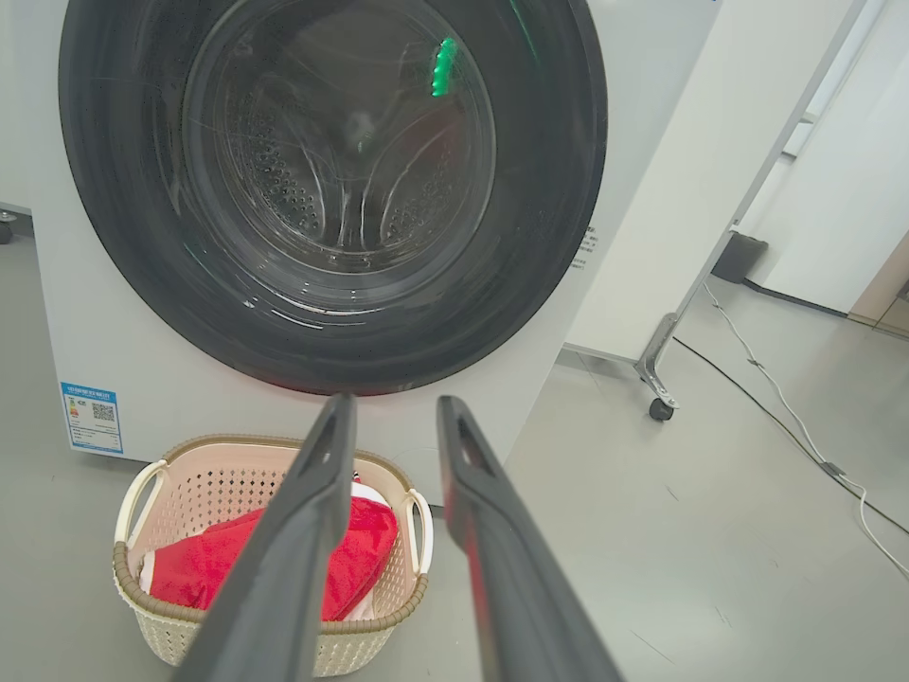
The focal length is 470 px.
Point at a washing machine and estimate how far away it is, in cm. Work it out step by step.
Location: (334, 176)
Edges: (37, 250), (605, 250)
Size in pixels = 605 - 37 = 568 px
True size: about 57.8 cm
Distance = focal length * true size / size in pixels = 470 * 57.8 / 568 = 47.8 cm
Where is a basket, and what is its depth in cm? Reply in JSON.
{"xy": [217, 475], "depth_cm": 53.5}
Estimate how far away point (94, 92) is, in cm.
36.9
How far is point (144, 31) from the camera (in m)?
0.360
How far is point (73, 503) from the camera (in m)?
0.563
